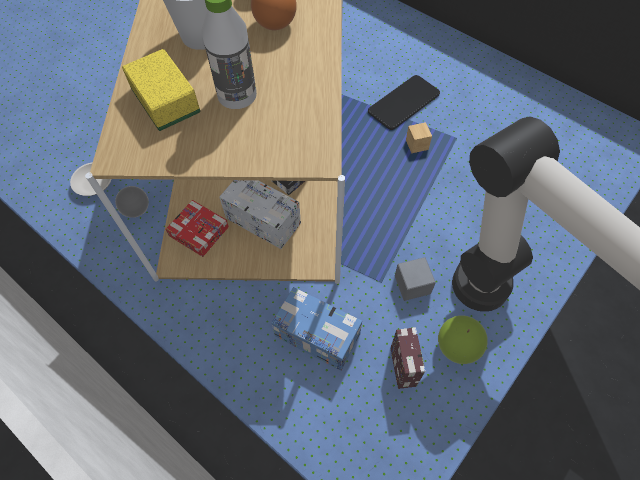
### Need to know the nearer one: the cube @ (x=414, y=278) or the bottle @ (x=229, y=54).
The bottle, by the look of it.

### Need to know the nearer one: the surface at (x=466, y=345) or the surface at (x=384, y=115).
The surface at (x=466, y=345), by the look of it.

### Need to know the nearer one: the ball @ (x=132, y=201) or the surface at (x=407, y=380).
The surface at (x=407, y=380), by the look of it.

